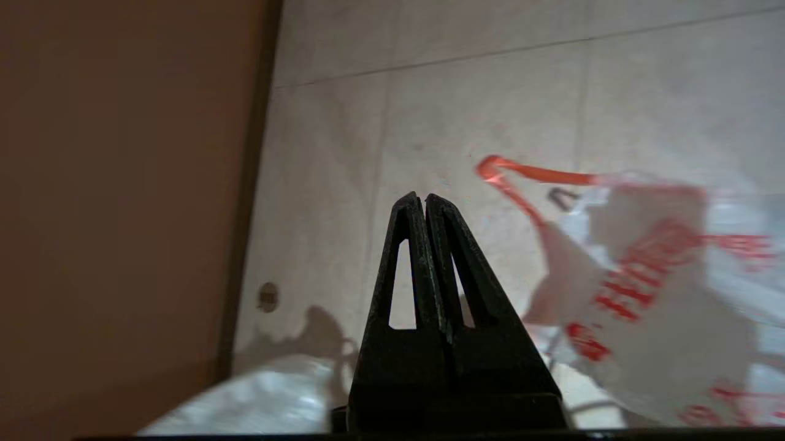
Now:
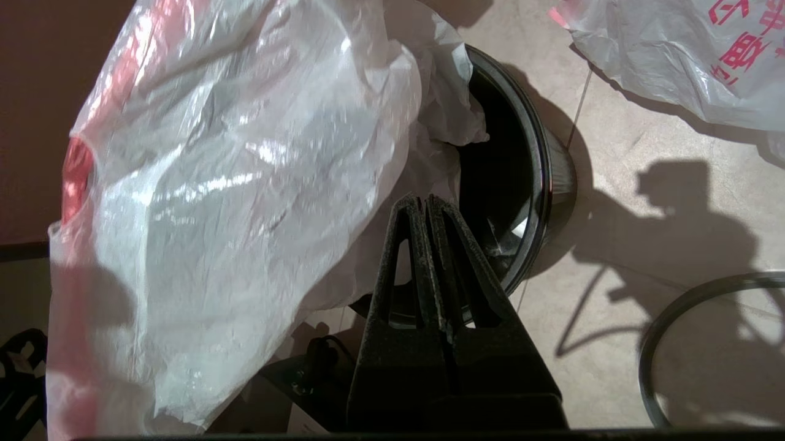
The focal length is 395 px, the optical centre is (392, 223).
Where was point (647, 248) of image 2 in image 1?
out of view
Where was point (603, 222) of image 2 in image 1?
out of view
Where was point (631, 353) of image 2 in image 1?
out of view
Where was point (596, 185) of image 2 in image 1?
out of view
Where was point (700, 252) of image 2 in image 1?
out of view
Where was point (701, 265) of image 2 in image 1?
out of view
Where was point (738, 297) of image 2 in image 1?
out of view
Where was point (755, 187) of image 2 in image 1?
out of view
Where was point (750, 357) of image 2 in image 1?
out of view
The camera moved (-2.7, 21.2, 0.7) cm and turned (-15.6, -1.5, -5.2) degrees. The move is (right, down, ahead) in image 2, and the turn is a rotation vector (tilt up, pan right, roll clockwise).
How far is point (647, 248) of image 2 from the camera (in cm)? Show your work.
Match in image 1: out of view, so can't triangulate
Depth by eye ≈ 46.3 cm
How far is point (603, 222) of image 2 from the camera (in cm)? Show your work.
Match in image 1: out of view, so can't triangulate
Depth by eye ≈ 48.8 cm
